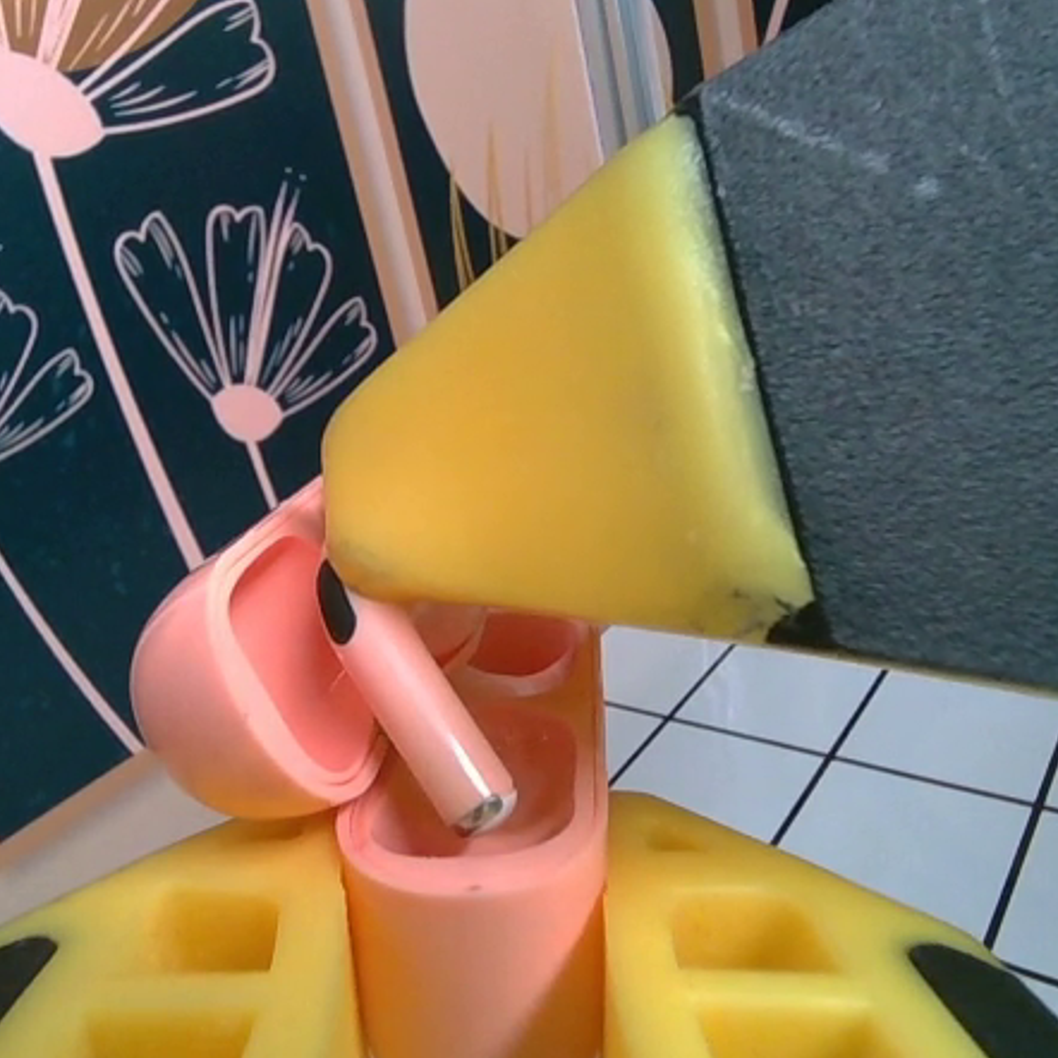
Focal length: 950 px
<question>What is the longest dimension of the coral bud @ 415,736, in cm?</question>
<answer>Around 2.5 cm</answer>
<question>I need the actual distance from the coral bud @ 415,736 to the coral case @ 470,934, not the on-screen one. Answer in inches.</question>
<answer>Around 0.6 in</answer>
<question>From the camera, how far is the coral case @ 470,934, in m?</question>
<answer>Around 0.066 m</answer>
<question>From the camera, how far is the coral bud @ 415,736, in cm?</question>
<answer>Around 7.3 cm</answer>
